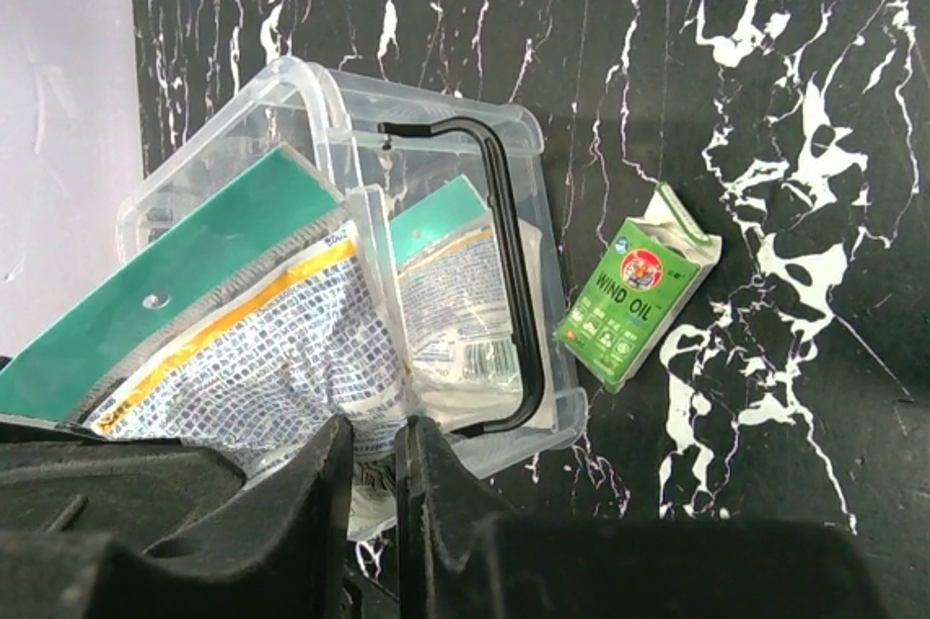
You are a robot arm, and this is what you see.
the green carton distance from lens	22.5 cm
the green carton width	3.3 cm
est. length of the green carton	6.8 cm
